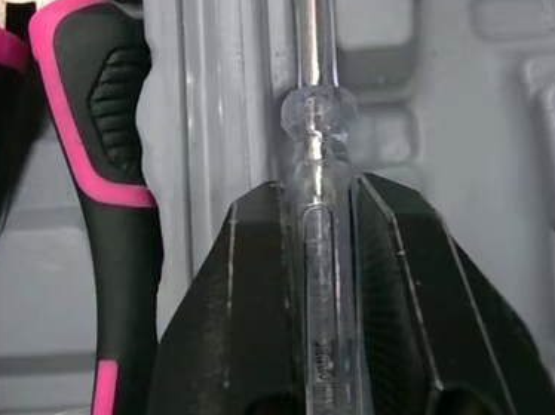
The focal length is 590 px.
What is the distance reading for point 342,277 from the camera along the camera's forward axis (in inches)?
3.83

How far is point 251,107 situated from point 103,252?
38 mm

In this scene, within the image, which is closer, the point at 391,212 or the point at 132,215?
the point at 391,212

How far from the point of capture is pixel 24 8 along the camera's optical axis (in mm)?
114

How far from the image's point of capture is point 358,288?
9.7 cm

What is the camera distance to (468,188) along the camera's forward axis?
0.121m

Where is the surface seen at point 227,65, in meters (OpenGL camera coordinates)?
(-0.009, 0.027, -0.108)

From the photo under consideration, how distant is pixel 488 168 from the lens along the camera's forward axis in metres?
0.120

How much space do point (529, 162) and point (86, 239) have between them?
9.3cm

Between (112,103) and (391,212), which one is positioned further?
(112,103)

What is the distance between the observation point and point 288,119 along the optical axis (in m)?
0.103

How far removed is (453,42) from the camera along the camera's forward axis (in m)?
0.120

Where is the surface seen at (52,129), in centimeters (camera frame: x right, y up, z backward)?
(-4.8, 1.7, -12.5)

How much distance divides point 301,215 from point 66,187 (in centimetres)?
5.6

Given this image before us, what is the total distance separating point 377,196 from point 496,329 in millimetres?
31

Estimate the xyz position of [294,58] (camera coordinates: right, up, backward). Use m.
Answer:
(0.003, 0.028, -0.109)

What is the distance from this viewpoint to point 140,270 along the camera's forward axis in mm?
108

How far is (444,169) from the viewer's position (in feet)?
0.399

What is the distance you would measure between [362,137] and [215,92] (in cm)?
3.3

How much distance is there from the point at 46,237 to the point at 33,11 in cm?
4.7
